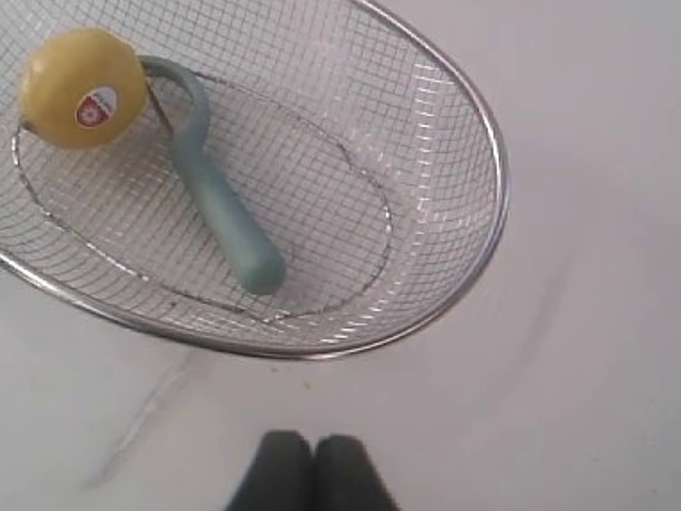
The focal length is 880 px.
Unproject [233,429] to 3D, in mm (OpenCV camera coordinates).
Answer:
(-50, 81, 405)

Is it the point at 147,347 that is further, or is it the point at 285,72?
the point at 285,72

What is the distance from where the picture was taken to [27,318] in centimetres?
42.5

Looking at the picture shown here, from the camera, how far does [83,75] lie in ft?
1.325

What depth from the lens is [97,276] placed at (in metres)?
0.436

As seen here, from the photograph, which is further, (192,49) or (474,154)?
(192,49)

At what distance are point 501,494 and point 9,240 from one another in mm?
267

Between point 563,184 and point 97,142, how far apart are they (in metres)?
0.247

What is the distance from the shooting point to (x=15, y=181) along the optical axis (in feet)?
1.514

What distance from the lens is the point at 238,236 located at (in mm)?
427

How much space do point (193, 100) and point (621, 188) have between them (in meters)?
0.237

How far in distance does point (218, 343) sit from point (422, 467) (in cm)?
11.4

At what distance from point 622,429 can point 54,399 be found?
265 millimetres

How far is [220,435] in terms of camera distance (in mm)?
403

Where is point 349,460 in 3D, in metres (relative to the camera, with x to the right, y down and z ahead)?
(0.001, 0.026, 0.110)

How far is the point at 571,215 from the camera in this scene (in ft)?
1.555

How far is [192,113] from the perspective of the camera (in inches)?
18.90

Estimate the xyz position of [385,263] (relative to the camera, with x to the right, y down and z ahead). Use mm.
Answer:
(23, 4, 448)

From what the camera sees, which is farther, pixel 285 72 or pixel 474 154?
pixel 285 72

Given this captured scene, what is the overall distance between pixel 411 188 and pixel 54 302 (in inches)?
7.50

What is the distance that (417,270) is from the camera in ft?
1.436
